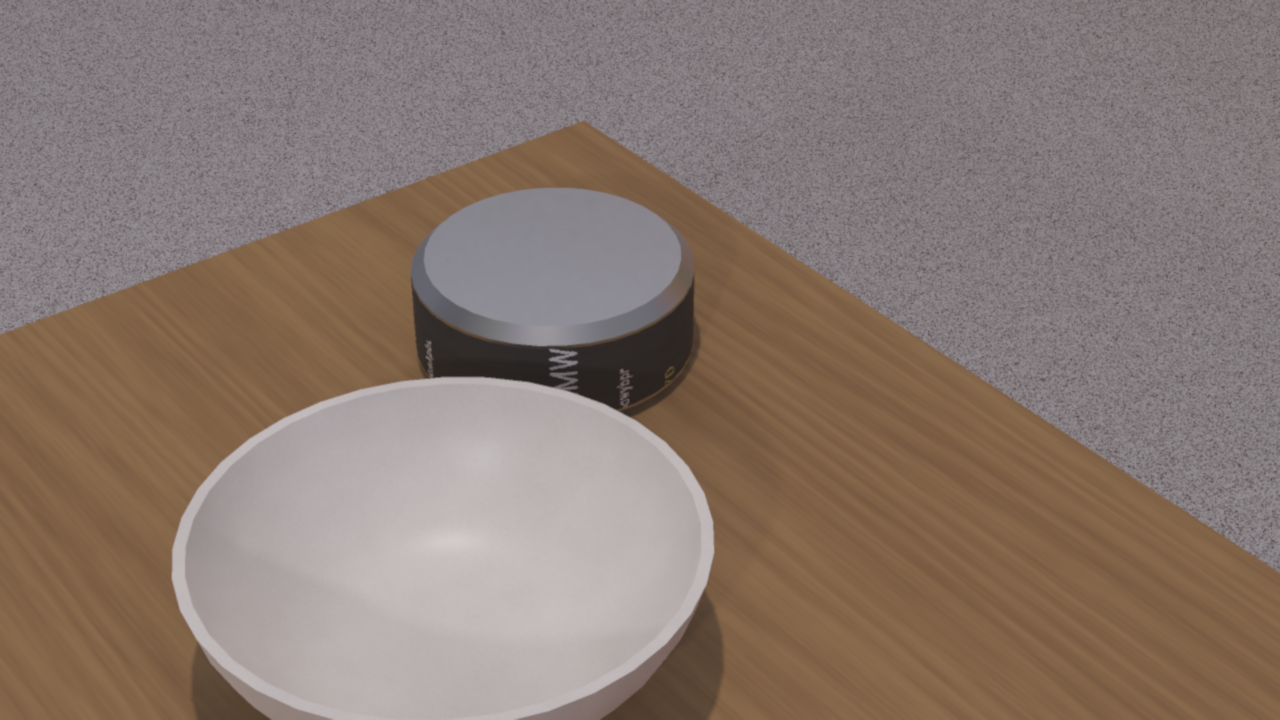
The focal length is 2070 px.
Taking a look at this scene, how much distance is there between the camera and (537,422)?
0.555 metres

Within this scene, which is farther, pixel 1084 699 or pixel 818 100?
pixel 818 100

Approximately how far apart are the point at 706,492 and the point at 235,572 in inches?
5.39

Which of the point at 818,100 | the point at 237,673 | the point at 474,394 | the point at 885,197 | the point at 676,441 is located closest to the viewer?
the point at 237,673

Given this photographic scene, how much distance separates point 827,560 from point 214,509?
6.43 inches

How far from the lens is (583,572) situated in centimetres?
54.3

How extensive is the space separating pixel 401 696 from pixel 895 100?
63.75 inches

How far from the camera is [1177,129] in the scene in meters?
2.018

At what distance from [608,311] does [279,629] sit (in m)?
0.137

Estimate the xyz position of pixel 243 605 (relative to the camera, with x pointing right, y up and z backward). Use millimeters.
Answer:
(-99, -61, -517)

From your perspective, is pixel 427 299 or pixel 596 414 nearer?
pixel 596 414

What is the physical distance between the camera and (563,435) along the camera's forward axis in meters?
0.553

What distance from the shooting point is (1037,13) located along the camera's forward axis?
2.224 meters

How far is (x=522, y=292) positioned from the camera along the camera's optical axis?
0.603m

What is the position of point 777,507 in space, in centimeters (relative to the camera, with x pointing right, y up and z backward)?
(3.8, -4.1, -57.9)

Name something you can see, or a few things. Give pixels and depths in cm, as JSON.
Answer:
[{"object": "bowl", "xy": [444, 556], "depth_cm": 55.4}]

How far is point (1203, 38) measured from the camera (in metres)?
2.178

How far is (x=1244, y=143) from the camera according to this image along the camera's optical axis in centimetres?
199.6
